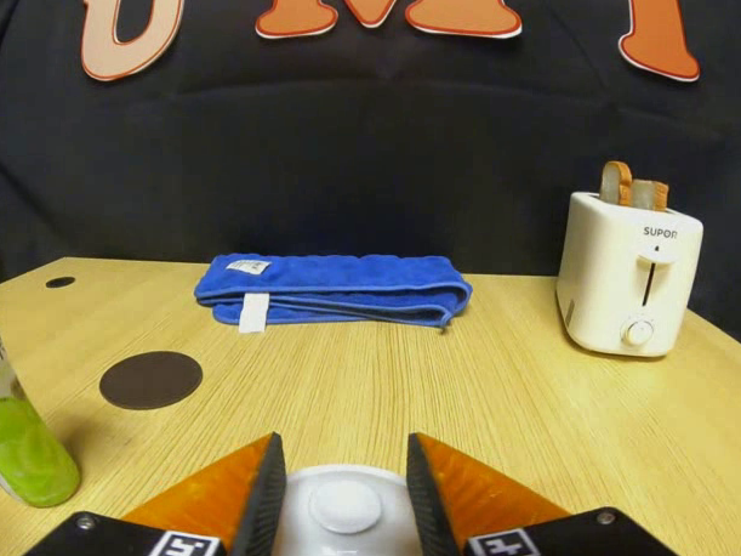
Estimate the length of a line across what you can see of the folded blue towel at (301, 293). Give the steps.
Physical size: about 34.6 cm
Edges: (195, 292), (469, 295)
Size in the image = sqrt((469 - 195)^2 + (295 - 292)^2) = 274 px
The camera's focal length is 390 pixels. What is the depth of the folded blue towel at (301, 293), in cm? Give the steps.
Depth = focal length * physical size / size in the image = 390 * 34.6 / 274 = 49.2 cm
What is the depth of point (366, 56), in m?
0.461
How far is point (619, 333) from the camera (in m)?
0.301
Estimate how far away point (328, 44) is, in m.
0.462
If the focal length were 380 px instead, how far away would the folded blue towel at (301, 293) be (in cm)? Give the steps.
Depth = focal length * physical size / size in the image = 380 * 34.6 / 274 = 48.0 cm
